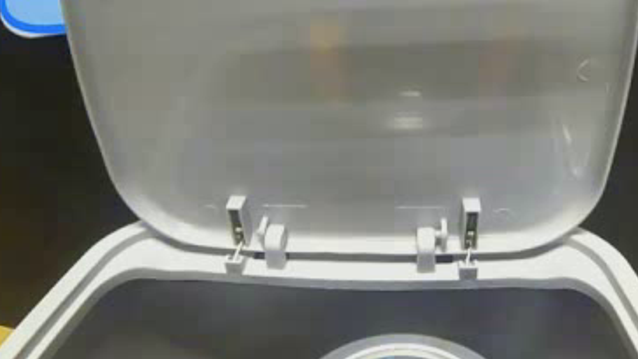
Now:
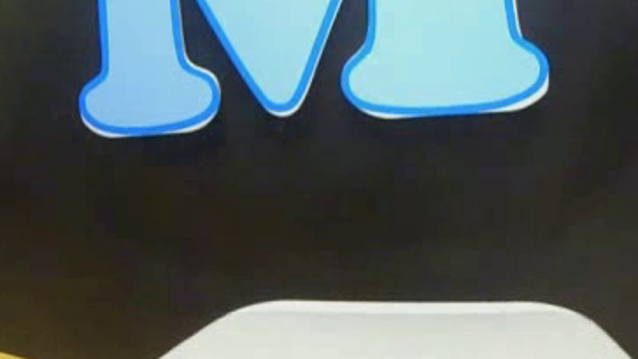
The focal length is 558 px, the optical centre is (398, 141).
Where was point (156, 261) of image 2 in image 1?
[83, 195]
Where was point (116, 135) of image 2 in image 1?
[36, 35]
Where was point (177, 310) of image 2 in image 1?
hidden
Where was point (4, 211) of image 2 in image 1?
out of view
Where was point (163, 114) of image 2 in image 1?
hidden
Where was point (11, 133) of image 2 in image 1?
out of view
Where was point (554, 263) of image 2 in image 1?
hidden
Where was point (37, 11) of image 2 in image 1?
out of view
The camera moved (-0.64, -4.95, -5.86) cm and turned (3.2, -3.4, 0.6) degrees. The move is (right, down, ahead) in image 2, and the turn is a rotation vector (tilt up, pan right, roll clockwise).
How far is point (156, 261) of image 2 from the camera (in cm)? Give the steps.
In image 1: (83, 195)
Lens distortion: too large to triangulate
Estimated depth ≈ 45.2 cm
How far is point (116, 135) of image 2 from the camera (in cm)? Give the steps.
In image 1: (36, 35)
Lens distortion: too large to triangulate
Estimated depth ≈ 40.6 cm
